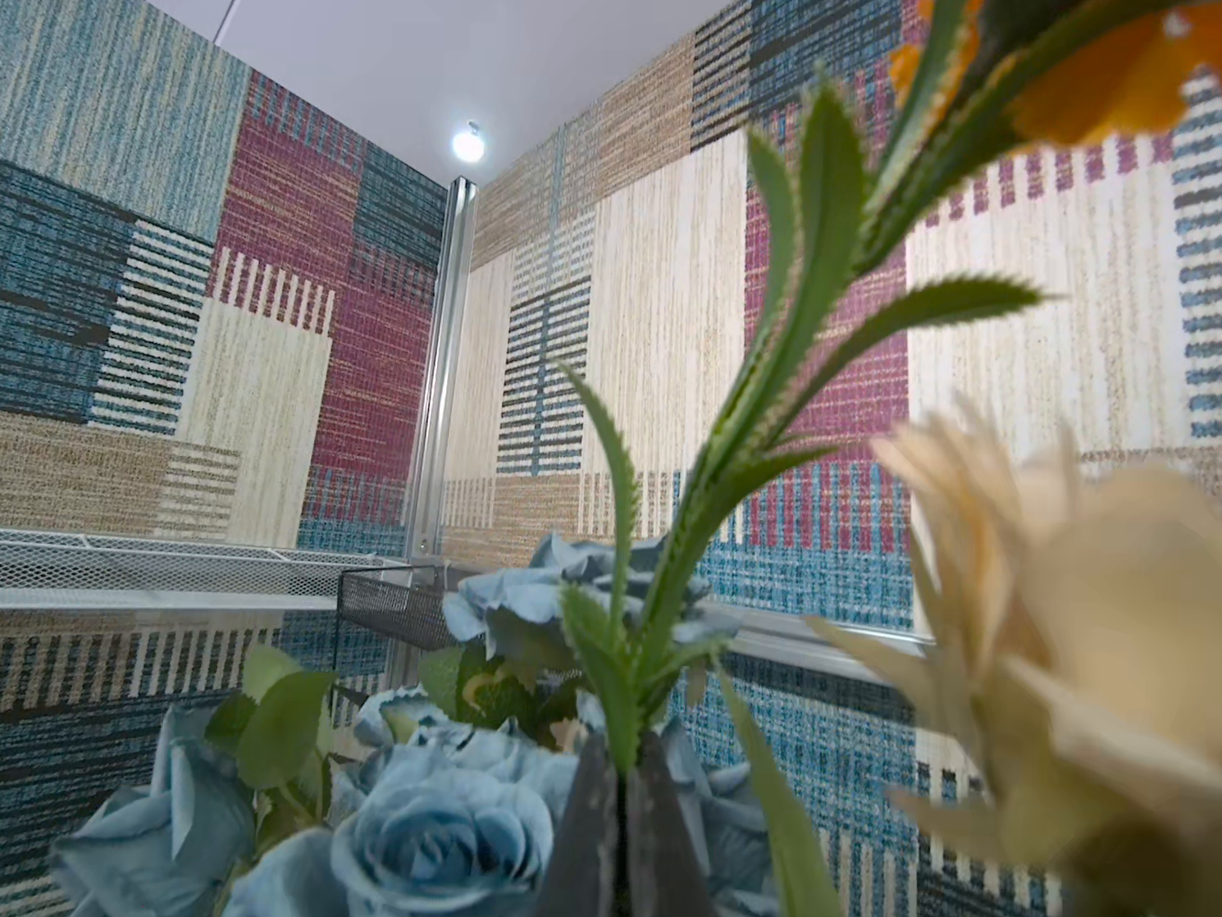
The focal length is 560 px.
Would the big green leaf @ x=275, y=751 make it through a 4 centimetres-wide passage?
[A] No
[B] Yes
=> B
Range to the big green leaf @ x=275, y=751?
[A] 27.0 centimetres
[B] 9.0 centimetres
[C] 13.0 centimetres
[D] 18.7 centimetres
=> D
